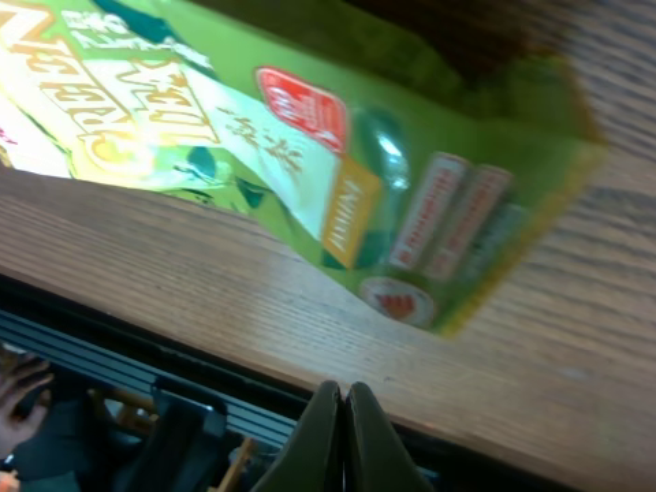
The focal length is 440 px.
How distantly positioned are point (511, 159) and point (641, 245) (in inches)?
3.23

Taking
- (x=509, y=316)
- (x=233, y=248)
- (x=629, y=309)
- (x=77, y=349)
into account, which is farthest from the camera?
(x=77, y=349)

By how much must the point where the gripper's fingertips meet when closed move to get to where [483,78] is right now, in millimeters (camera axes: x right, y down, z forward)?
(33, -73, 5)

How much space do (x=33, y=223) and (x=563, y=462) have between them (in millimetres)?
301

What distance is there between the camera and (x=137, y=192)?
0.17 m

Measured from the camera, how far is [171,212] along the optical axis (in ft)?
0.58

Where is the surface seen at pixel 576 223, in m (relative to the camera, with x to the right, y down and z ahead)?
(0.071, -0.006, 0.124)

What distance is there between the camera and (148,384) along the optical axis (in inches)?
11.38

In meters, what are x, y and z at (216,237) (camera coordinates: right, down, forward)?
(-0.045, -0.004, 0.180)

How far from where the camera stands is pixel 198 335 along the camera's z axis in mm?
253

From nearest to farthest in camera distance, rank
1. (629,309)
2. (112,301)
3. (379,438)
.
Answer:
(379,438) → (629,309) → (112,301)

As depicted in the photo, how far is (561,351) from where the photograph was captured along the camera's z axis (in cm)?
16.7

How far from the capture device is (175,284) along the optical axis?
0.717 feet

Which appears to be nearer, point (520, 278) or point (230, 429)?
point (520, 278)

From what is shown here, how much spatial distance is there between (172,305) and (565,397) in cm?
19.4

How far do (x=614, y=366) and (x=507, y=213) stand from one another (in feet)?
0.43

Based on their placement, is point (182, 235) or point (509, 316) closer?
point (509, 316)

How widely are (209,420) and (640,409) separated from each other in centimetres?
23.4

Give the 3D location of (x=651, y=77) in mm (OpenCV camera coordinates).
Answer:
(69, -36, 92)

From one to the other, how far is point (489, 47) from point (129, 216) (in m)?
0.15

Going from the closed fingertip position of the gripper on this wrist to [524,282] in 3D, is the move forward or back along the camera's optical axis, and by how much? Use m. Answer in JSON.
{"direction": "forward", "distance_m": 0.052}

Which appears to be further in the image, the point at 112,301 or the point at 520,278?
the point at 112,301

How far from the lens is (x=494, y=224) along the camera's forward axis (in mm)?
76

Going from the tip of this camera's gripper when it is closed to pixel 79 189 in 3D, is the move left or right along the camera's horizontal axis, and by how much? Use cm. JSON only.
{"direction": "left", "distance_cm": 10.5}

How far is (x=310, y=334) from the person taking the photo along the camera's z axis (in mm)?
215

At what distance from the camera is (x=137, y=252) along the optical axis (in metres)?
0.21

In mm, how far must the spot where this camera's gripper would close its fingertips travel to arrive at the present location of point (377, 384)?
145
